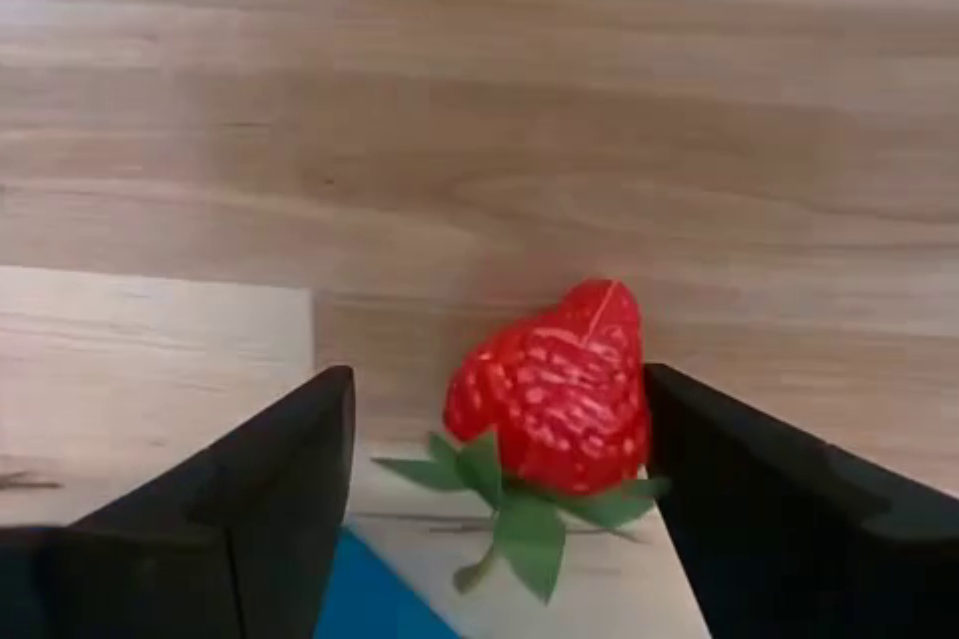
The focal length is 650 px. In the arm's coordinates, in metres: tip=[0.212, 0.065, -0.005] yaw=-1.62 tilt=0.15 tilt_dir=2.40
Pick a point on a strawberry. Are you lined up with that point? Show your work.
Strawberry: at (550, 400)
Going straight down, the gripper lands at: (505, 389)
Error right in the picture ~ 0.006 m
Error up in the picture ~ 0.007 m
Picture right, in the arm's axes = (cos(yaw), sin(yaw)) = (cos(-1.62), sin(-1.62)) = (-0.049, -0.999)
Picture up, in the arm's axes = (-sin(yaw), cos(yaw)) = (0.999, -0.049)
Move = error right * picture right + error up * picture up = 0.006 * (-0.049, -0.999) + 0.007 * (0.999, -0.049) = (0.007, -0.006) m
New position = tip + move = (0.212, 0.065) + (0.007, -0.006) = (0.219, 0.059) m
Length of the move = sqrt(0.007**2 + (-0.006)**2) = 0.009 m
Lined up (within 0.02 m)? 0.009 < 0.02, so yes
